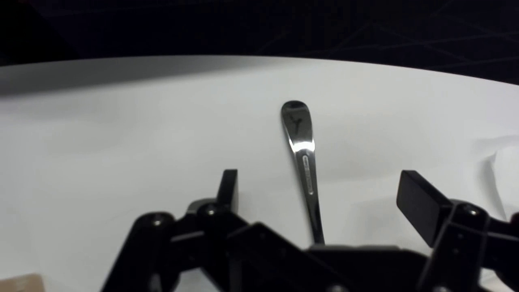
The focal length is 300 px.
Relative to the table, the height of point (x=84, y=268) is 0 millimeters.
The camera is 184 millimeters above the table.
